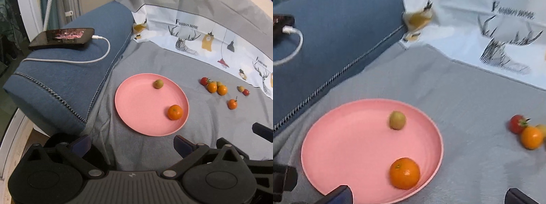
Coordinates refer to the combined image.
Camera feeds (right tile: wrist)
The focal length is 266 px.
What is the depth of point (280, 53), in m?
0.33
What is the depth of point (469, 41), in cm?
63.4
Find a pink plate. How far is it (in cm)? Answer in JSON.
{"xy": [347, 153], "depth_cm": 36.7}
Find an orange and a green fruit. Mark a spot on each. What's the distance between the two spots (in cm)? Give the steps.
Orange: pixel (404, 173), depth ~ 32.1 cm
Green fruit: pixel (397, 120), depth ~ 40.0 cm
Gap in the image plane ~ 6.9 cm
Depth gap = 40.0 - 32.1 = 7.9 cm
Total distance = sqrt(gap in the image plane**2 + depth gap**2) = sqrt(6.9**2 + 7.9**2) = 10.5 cm
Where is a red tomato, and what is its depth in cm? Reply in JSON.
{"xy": [517, 123], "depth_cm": 42.1}
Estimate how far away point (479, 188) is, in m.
0.34
